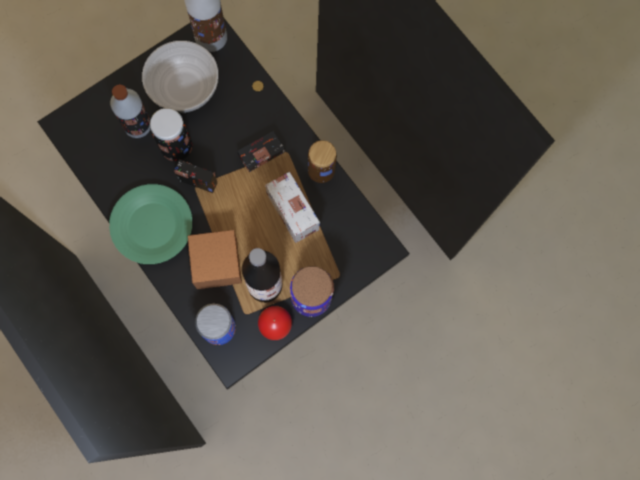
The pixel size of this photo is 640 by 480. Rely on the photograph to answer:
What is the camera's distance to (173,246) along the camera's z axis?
1765 mm

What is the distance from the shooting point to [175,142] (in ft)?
5.62

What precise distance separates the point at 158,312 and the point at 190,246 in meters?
1.06

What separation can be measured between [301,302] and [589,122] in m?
1.71

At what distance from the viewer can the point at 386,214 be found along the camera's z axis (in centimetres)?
278.8

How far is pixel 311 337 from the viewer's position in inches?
105.59

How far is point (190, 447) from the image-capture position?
7.529 ft

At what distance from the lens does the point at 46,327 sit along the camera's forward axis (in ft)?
4.92

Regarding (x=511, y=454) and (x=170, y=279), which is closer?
(x=170, y=279)

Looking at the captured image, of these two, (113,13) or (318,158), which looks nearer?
(318,158)

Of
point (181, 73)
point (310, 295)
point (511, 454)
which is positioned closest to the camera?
point (310, 295)

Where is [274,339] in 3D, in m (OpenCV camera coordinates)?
(-0.097, 0.211, 1.695)

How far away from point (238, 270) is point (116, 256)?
117.2 cm

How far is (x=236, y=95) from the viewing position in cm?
186.5

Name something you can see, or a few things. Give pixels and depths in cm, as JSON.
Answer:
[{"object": "jar", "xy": [311, 291], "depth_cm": 161.8}]

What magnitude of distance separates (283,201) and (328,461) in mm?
1179

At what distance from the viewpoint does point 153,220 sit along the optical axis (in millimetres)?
1786

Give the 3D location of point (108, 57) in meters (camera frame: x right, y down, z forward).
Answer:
(-0.769, -0.664, 2.905)
